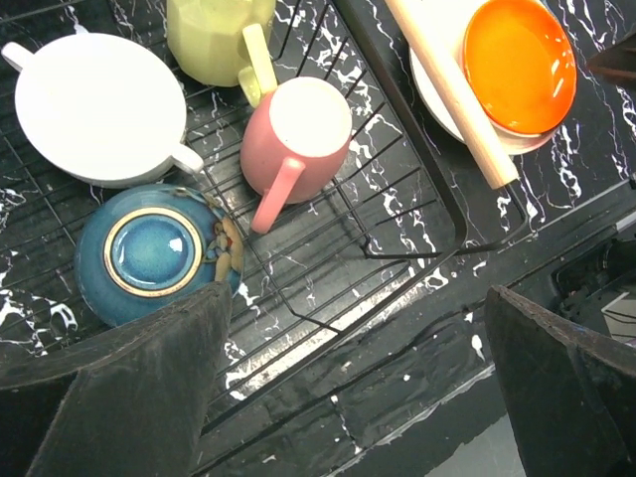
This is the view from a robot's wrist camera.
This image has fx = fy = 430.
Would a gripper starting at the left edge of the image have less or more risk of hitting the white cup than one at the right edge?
more
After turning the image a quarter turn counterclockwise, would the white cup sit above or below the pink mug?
below
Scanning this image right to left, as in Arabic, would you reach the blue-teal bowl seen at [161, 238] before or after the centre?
after
